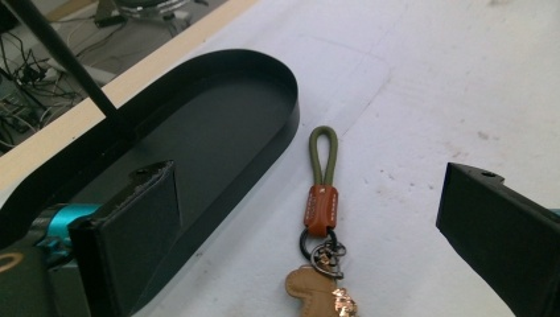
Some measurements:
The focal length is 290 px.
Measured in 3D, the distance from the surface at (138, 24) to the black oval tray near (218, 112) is 2064 millimetres.
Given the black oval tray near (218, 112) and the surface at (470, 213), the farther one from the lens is the black oval tray near (218, 112).
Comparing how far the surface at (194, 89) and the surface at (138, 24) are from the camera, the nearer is the surface at (194, 89).
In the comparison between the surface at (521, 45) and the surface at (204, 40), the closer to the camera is the surface at (521, 45).
